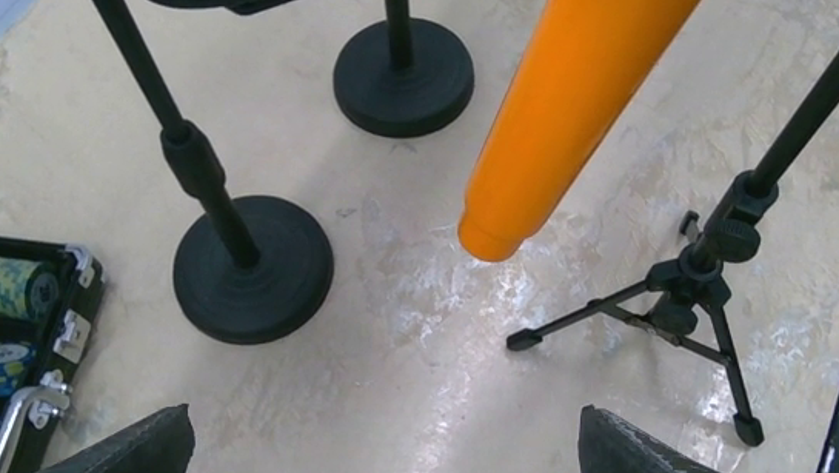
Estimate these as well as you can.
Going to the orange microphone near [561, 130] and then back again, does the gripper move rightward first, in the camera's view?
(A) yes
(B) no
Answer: A
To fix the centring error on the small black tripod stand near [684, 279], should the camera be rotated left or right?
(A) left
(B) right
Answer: B
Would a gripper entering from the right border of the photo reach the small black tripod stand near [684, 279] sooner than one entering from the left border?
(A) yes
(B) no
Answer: A
